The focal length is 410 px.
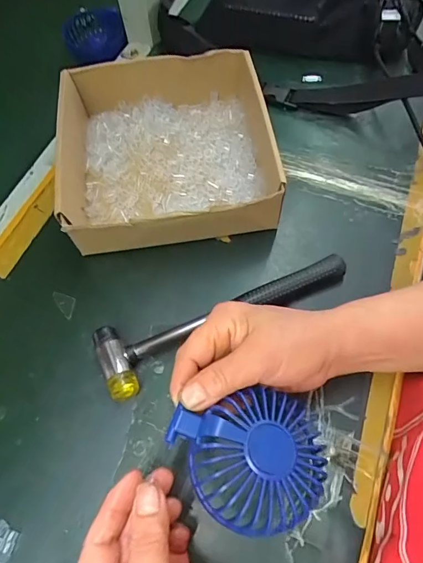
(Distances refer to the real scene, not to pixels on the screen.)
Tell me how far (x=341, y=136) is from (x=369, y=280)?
0.188 meters

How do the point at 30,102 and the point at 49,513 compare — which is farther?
the point at 30,102

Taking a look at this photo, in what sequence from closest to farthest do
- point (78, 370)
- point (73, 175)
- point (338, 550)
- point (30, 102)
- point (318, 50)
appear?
point (338, 550) → point (78, 370) → point (73, 175) → point (318, 50) → point (30, 102)

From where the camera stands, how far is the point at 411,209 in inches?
16.73

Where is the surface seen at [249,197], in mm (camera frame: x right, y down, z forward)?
(39, -86, 416)

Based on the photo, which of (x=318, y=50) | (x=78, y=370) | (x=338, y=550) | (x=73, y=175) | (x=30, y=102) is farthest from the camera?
(x=30, y=102)

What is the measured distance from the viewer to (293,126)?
18.86 inches

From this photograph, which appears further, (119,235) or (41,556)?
(119,235)

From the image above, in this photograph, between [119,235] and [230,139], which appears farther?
[230,139]

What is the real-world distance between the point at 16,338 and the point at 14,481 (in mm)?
118

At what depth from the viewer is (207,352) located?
280mm

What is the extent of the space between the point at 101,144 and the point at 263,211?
0.653ft

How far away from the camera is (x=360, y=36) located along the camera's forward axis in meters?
0.489

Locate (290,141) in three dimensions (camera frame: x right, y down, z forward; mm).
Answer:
(93, -163, 474)

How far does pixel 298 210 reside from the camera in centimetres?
42.4

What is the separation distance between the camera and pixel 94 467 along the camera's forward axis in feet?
1.044

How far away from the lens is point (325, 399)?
344mm

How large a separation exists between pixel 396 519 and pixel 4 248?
1.306 ft

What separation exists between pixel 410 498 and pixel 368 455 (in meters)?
0.072

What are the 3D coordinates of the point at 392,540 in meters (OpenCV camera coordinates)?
(0.111, 0.158, 0.248)

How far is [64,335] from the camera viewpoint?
1.211 feet

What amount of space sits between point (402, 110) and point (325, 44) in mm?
141

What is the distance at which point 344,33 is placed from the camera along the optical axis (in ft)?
1.606
